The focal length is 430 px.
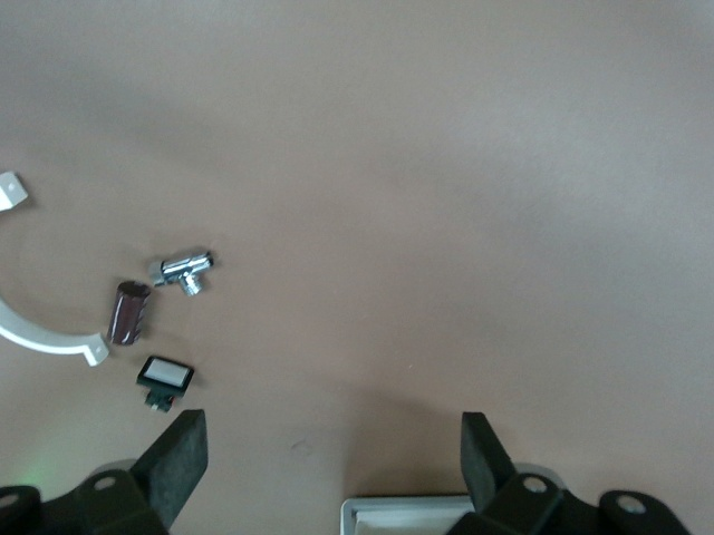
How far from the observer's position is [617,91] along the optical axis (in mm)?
377

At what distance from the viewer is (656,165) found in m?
0.407

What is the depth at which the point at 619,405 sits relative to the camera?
53.1cm

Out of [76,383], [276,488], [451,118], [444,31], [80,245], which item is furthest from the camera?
[276,488]

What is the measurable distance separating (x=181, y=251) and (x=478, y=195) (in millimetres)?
291

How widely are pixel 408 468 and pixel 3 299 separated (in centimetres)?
49.7

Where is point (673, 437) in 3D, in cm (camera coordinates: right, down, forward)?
(40.8, 21.6, 55.9)

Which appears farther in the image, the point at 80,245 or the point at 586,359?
the point at 586,359

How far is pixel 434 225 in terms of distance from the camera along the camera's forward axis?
0.422m

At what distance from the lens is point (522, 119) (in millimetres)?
383

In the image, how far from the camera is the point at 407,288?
1.474 feet

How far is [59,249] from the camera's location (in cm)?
41.4

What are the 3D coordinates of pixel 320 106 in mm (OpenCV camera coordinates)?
(-34, -143, 371)

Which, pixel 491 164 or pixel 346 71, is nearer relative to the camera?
pixel 346 71

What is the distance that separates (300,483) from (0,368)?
0.369m

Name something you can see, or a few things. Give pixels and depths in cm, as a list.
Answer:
- dark red cylinder (129, 313): 42.1 cm
- small chrome fitting (184, 269): 40.9 cm
- curved white clip (45, 336): 44.5 cm

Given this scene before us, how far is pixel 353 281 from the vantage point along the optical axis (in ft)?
1.454

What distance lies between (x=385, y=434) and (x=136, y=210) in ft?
1.233
